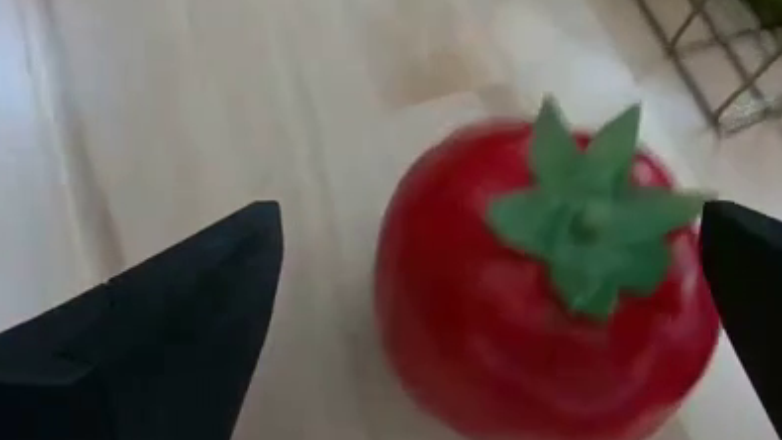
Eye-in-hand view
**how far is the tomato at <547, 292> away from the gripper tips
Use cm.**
1.1 cm

